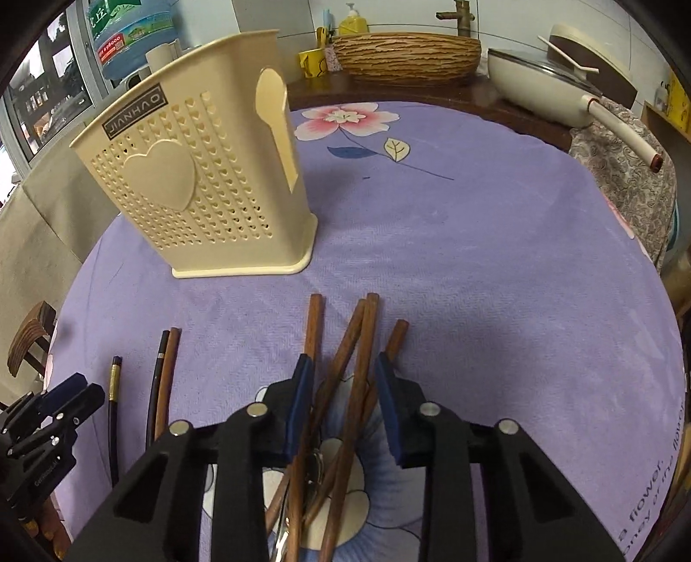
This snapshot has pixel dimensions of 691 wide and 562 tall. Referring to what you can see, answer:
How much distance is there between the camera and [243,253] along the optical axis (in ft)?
0.57

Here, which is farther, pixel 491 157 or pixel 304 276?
pixel 491 157

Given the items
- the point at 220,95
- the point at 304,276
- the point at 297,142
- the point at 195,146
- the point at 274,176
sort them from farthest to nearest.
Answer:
the point at 297,142 → the point at 304,276 → the point at 274,176 → the point at 195,146 → the point at 220,95

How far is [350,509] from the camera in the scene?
98mm

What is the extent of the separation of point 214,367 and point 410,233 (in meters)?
0.17

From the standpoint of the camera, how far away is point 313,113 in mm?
364

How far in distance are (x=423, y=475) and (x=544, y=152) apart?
14.66 inches

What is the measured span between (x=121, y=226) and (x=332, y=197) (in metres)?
0.33

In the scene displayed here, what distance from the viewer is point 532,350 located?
124 millimetres

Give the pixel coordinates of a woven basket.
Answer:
(406,56)

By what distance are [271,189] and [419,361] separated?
12.2 cm

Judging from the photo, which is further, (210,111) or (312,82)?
(312,82)

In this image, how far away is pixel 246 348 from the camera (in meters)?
0.16

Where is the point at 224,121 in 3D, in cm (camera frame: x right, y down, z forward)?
(-5.3, -7.6, 9.0)

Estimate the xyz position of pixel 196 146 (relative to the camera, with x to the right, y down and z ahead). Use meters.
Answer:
(-0.072, -0.071, 0.100)

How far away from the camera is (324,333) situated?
156 mm

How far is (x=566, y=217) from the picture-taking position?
0.17 metres

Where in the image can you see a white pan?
(536, 82)

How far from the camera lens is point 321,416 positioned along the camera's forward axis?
5.04 inches
